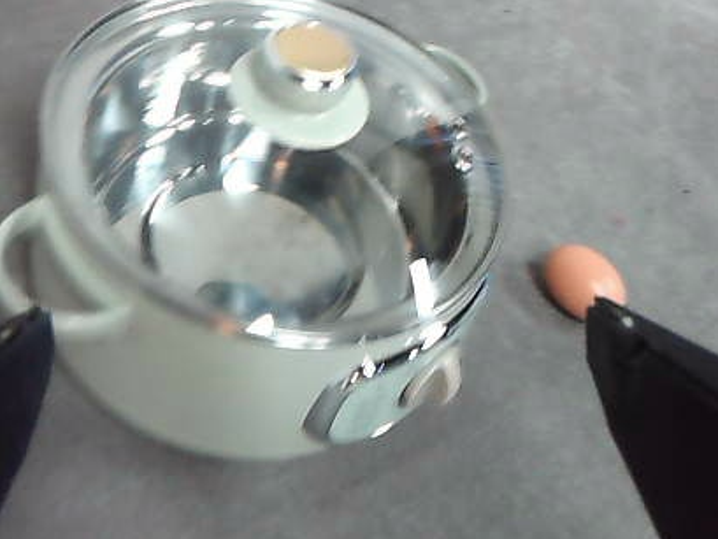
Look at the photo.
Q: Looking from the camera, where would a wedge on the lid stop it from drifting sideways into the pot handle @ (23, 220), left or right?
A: left
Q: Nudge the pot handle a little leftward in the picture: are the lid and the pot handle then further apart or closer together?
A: further apart
